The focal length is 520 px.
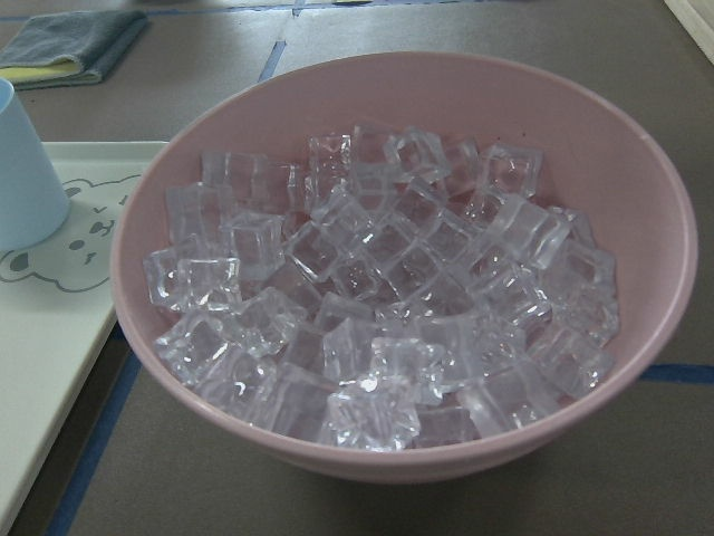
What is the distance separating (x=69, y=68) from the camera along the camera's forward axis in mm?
465

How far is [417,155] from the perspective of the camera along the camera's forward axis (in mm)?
253

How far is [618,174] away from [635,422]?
0.346ft

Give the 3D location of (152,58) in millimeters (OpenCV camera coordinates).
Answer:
(-192, -199, 486)

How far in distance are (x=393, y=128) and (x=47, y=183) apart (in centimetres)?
22.1

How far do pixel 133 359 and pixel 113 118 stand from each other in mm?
243

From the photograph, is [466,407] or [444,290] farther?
[444,290]

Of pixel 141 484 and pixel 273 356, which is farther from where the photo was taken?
pixel 141 484

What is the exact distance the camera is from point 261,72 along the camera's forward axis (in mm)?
448

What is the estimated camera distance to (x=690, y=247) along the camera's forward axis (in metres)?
0.17

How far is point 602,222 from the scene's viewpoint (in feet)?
0.71

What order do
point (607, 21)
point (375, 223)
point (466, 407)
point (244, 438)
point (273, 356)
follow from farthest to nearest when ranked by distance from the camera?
point (607, 21) → point (375, 223) → point (273, 356) → point (466, 407) → point (244, 438)

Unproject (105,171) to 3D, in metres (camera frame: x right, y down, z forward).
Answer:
(-0.183, -0.072, 0.376)

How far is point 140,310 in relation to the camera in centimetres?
17.2

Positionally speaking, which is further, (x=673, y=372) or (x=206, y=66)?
(x=206, y=66)

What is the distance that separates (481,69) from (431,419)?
0.17 meters

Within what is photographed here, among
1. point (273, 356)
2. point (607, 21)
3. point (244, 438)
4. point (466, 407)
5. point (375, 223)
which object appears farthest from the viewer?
point (607, 21)

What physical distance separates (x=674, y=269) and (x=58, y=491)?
26.0 cm

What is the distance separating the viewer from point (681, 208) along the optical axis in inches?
6.90

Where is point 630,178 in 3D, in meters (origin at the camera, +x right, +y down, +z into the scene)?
(0.106, -0.036, 0.202)

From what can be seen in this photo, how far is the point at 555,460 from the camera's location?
0.21 m

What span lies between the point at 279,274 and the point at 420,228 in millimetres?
69

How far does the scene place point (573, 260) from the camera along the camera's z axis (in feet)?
0.68
